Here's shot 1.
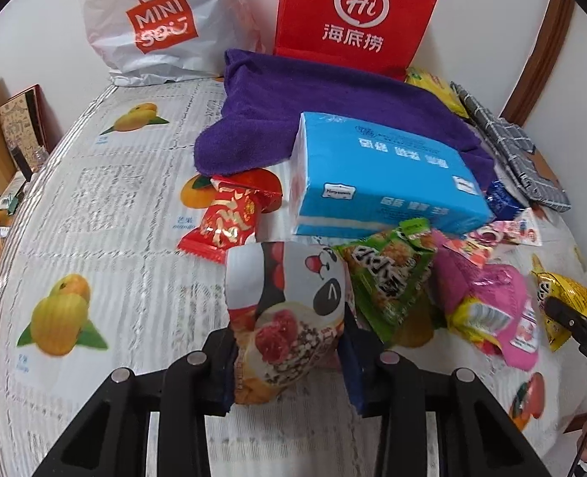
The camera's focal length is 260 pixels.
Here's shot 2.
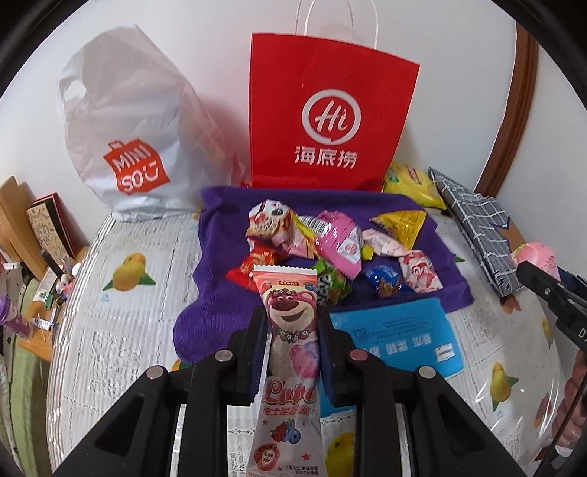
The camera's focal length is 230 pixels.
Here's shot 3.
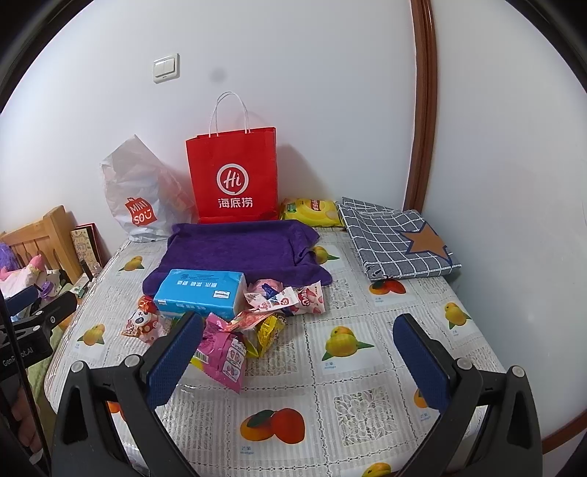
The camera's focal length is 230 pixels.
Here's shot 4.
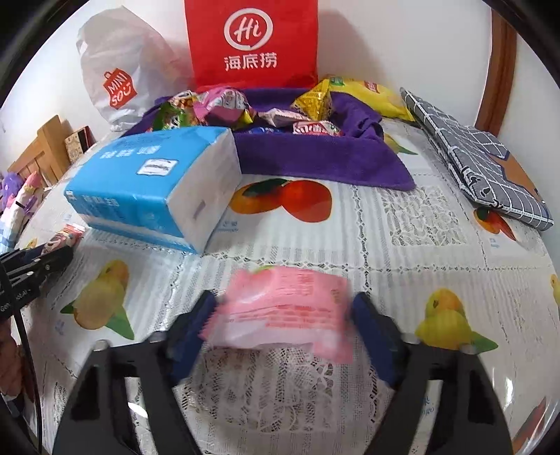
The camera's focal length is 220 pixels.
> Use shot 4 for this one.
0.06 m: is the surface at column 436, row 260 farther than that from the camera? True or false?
True.
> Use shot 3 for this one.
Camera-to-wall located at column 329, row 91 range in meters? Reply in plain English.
The z-distance from the camera to the wall located at column 329, row 91 is 0.538 m.
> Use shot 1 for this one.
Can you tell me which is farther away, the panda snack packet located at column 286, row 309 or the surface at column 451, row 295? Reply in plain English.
When the panda snack packet located at column 286, row 309 and the surface at column 451, row 295 are compared by camera distance, the farther is the surface at column 451, row 295.
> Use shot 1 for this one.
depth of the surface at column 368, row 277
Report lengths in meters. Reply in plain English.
The distance between the lens and the surface at column 368, row 277 is 0.156 m.
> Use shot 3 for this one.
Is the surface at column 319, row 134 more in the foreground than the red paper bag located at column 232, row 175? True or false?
False.
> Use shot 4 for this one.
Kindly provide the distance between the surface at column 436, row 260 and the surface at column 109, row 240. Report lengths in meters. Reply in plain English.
The 3D distance between the surface at column 436, row 260 and the surface at column 109, row 240 comes to 0.274 m.
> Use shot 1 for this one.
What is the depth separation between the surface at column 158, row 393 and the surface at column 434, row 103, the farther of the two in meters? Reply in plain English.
Seen from the camera, the surface at column 434, row 103 lies further off than the surface at column 158, row 393 by about 0.299 m.
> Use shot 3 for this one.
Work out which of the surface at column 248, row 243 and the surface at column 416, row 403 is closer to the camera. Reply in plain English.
Of the surface at column 248, row 243 and the surface at column 416, row 403, the one in front from the camera's view is the surface at column 416, row 403.
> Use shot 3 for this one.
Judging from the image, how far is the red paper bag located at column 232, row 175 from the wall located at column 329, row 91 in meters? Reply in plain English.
Measured in 3D, the distance from the red paper bag located at column 232, row 175 to the wall located at column 329, row 91 is 0.376 m.
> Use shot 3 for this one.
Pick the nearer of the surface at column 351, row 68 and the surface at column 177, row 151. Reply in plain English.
Between the surface at column 351, row 68 and the surface at column 177, row 151, the one that comes first in depth is the surface at column 351, row 68.
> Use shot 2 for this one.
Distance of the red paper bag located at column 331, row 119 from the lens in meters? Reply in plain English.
Measured from the camera, the red paper bag located at column 331, row 119 is 0.287 m away.
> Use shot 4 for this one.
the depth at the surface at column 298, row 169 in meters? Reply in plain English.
The surface at column 298, row 169 sits 0.188 m from the camera.
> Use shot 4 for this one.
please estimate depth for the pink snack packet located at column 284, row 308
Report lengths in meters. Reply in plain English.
In camera coordinates, the pink snack packet located at column 284, row 308 has a depth of 0.097 m.
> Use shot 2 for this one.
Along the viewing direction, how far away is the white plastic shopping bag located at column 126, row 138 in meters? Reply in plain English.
The distance between the lens and the white plastic shopping bag located at column 126, row 138 is 0.210 m.
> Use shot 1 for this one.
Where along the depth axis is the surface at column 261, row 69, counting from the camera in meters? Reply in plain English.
The surface at column 261, row 69 sits 0.316 m from the camera.
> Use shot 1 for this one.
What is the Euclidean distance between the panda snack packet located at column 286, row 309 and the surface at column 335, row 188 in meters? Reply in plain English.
distance from the panda snack packet located at column 286, row 309 to the surface at column 335, row 188 is roughly 0.086 m
